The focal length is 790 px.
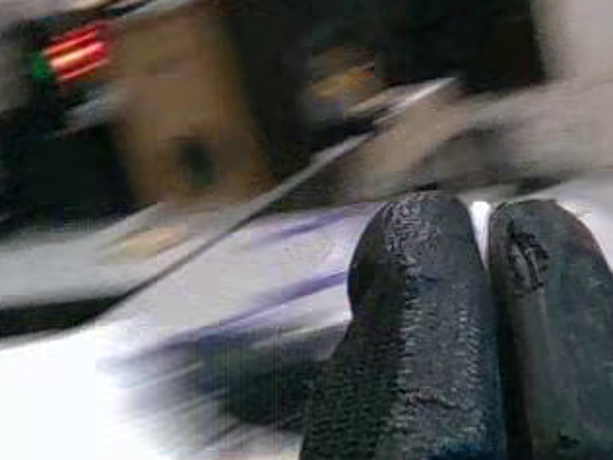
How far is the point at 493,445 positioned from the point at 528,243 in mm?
26

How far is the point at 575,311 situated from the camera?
0.221 feet

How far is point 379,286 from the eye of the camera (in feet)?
0.24

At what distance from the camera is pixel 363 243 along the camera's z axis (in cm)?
8.7

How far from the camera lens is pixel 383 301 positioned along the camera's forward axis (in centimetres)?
7.2

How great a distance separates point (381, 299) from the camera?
0.237 feet

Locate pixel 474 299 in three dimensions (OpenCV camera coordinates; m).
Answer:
(0.015, 0.006, 0.071)

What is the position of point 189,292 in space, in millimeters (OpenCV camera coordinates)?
(-133, 71, 944)

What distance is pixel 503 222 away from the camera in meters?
0.09

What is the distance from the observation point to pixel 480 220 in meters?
0.09

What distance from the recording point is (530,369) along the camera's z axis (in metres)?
0.07

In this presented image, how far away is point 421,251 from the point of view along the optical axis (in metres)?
0.08

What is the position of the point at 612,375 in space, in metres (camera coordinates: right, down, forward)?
(0.025, 0.012, 0.061)

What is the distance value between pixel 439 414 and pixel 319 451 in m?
0.01
